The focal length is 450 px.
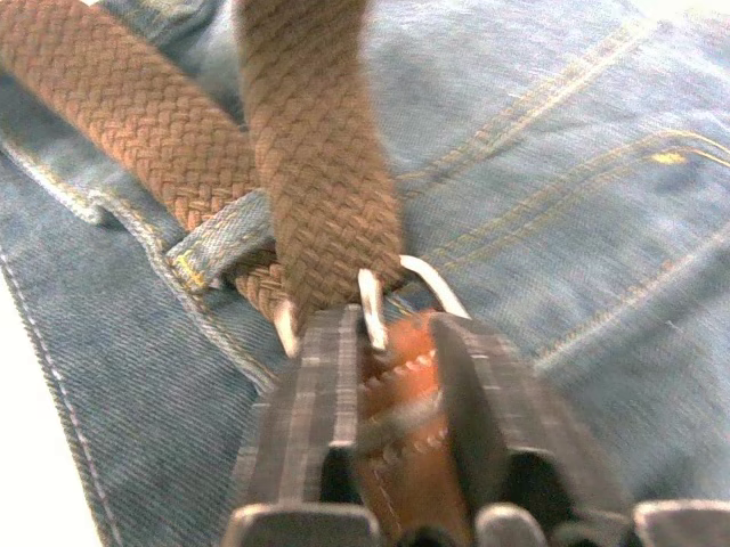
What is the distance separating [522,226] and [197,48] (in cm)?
13.4

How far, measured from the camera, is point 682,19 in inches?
7.62

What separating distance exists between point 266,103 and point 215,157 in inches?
1.08

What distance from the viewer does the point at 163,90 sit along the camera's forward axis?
5.38 inches

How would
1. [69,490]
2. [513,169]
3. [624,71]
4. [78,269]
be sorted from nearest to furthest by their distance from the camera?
1. [69,490]
2. [78,269]
3. [513,169]
4. [624,71]

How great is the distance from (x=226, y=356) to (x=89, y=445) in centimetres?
3.7

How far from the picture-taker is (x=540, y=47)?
18.1cm

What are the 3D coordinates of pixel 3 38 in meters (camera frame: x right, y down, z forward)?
(-0.117, -0.077, 0.142)

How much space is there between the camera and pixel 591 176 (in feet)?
0.482

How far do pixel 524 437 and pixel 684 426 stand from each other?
0.269ft

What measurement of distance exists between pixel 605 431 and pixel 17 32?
21.1cm

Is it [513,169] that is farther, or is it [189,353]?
[513,169]

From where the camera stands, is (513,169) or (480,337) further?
(513,169)

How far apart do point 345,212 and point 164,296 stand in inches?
2.19

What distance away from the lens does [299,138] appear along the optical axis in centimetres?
10.6

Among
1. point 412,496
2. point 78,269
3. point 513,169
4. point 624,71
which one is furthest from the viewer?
point 624,71

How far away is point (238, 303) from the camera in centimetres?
11.8

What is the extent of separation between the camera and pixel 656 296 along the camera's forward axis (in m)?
0.128

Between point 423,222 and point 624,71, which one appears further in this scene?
point 624,71

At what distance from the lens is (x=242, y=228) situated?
114 millimetres

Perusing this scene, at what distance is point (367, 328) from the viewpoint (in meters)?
0.092

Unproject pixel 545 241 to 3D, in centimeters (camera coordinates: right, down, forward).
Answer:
(5.3, -1.0, 13.4)

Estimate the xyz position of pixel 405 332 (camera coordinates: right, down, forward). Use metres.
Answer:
(0.008, 0.012, 0.095)
